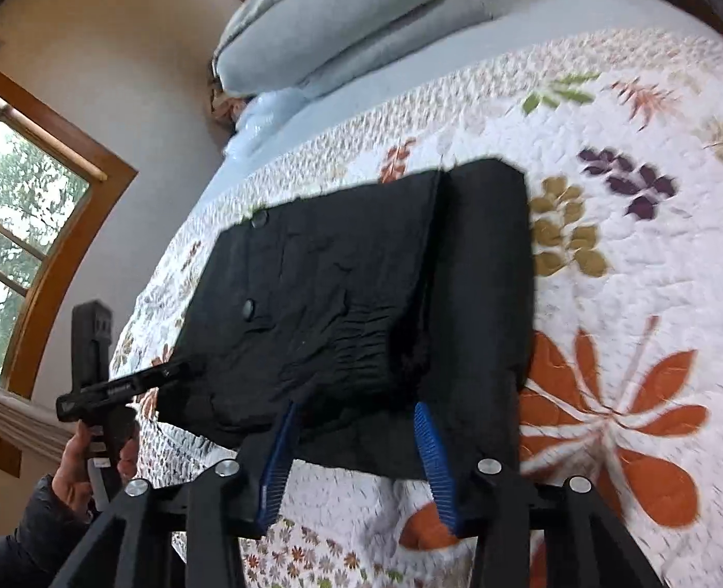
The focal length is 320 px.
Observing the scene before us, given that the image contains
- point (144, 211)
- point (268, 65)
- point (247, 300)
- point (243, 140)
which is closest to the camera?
point (247, 300)

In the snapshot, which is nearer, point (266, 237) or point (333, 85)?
point (266, 237)

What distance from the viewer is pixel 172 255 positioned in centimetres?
89.3

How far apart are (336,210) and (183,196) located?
1.85m

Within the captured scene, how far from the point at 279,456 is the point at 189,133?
2.23m

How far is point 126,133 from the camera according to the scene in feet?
4.34

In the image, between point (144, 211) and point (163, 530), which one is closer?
point (163, 530)

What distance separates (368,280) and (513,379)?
3.62 inches

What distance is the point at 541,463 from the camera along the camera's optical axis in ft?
0.42

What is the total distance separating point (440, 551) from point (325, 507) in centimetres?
9.4

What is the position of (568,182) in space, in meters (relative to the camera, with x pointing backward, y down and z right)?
(-0.201, -0.092, 0.162)

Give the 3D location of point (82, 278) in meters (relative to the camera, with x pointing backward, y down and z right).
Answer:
(-1.149, -0.124, -1.399)

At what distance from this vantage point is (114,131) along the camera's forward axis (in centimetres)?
126.0

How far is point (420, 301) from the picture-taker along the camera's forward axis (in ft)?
0.53

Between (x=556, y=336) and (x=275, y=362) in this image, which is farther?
(x=275, y=362)

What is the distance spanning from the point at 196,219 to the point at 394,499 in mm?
1035

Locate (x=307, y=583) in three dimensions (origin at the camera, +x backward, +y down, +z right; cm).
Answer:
(-16.0, 21.2, -3.9)

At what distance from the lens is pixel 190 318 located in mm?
323

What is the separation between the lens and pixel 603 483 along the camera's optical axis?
10.0 cm

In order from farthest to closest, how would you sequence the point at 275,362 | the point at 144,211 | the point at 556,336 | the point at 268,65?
the point at 144,211 → the point at 268,65 → the point at 275,362 → the point at 556,336

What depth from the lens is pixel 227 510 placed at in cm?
5.8

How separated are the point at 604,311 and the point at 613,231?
61 mm

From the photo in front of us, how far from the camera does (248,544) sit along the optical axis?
8.19 inches
